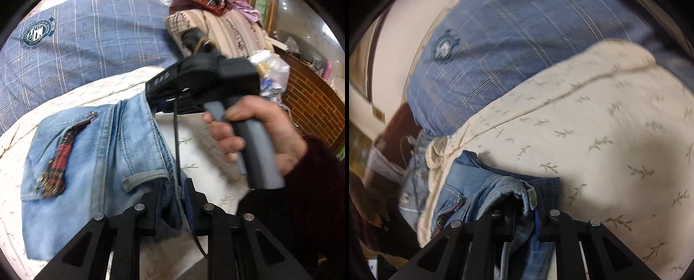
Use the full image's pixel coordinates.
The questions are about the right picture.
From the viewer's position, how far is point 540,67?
0.286m

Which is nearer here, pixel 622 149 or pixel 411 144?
pixel 622 149

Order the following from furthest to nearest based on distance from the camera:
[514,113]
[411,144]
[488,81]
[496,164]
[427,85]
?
[411,144]
[427,85]
[488,81]
[514,113]
[496,164]

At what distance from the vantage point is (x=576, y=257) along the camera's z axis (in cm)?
4.2

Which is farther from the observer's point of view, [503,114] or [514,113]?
[503,114]

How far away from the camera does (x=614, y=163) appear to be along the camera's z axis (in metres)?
0.099

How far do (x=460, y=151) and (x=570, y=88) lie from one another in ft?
1.279

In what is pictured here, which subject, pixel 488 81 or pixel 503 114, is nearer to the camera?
pixel 503 114

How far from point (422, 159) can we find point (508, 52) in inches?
24.50

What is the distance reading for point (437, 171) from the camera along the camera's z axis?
484mm

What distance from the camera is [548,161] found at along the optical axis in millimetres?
158

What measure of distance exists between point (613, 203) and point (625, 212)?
0.015 meters

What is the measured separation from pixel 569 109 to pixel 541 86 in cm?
11.3

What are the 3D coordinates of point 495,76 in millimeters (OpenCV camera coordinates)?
(-84, -220, 335)

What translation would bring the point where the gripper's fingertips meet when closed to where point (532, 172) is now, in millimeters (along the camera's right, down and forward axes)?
(9, -9, 38)

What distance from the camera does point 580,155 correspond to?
13.0 centimetres

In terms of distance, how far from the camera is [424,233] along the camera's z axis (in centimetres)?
34.1

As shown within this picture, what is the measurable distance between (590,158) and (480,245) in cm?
11.9

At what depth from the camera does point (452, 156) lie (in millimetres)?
461

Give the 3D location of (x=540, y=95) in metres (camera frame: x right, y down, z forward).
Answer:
(0.031, -0.110, 0.241)

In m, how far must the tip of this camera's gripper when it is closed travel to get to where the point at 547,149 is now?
0.062

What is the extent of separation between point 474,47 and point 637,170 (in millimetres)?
452

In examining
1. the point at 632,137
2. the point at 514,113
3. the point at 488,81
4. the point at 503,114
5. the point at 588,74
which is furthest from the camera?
the point at 488,81

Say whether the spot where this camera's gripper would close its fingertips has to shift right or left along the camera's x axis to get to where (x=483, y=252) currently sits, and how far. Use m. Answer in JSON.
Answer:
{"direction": "left", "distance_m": 0.019}

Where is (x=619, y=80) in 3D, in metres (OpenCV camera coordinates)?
(0.133, -0.099, 0.128)

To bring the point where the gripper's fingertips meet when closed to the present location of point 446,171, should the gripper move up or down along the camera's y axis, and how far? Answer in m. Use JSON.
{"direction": "down", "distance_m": 0.038}

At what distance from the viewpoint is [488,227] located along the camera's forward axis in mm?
65
